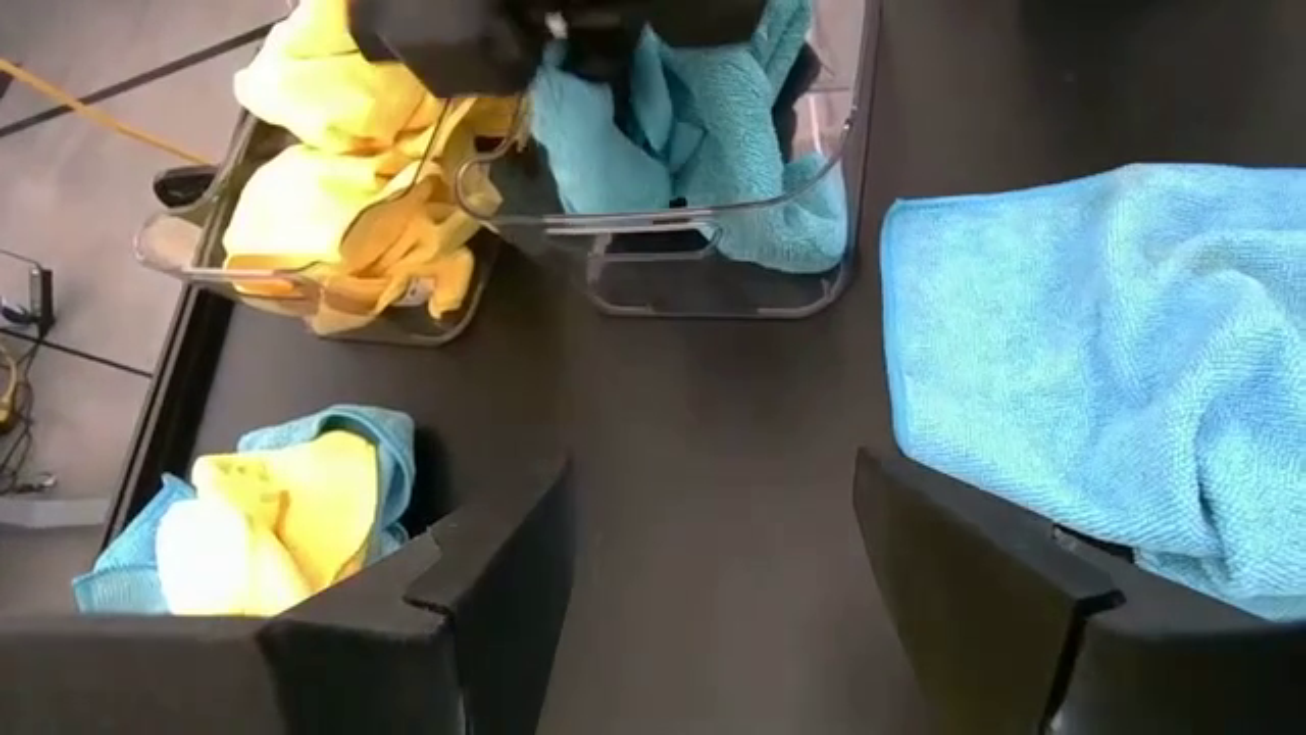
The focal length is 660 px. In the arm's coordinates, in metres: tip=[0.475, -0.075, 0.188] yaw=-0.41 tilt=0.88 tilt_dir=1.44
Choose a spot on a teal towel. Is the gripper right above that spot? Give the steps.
Teal towel: at (119, 589)
Going straight down, the gripper lands at: (832, 627)
Offset right in the picture ≈ -0.353 m
Offset up in the picture ≈ 0.027 m
Picture right, in the arm's axes = (cos(yaw), sin(yaw)) = (cos(-0.41), sin(-0.41)) = (0.917, -0.399)
Picture up, in the arm's axes = (-sin(yaw), cos(yaw)) = (0.399, 0.917)
Move = offset right · picture right + offset up · picture up = -0.353 · (0.917, -0.399) + 0.027 · (0.399, 0.917) = (-0.313, 0.166) m
Goal = tip + move = (0.475, -0.075) + (-0.313, 0.166) = (0.162, 0.091) m
Distance to move = √((-0.313)² + 0.166²) = 0.354 m
Lined up (within 0.02 m)? 0.354 ≥ 0.02, so no
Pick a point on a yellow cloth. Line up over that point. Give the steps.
Yellow cloth: at (260, 542)
Going straight down, the gripper lands at: (832, 627)
Offset right in the picture ≈ -0.235 m
Offset up in the picture ≈ 0.036 m
Picture right, in the arm's axes = (cos(yaw), sin(yaw)) = (cos(-0.41), sin(-0.41)) = (0.917, -0.399)
Picture up, in the arm's axes = (-sin(yaw), cos(yaw)) = (0.399, 0.917)
Move = offset right · picture right + offset up · picture up = -0.235 · (0.917, -0.399) + 0.036 · (0.399, 0.917) = (-0.201, 0.127) m
Goal = tip + move = (0.475, -0.075) + (-0.201, 0.127) = (0.274, 0.052) m
Distance to move = √((-0.201)² + 0.127²) = 0.238 m
Lined up already (within 0.02 m)? 0.238 ≥ 0.02, so no
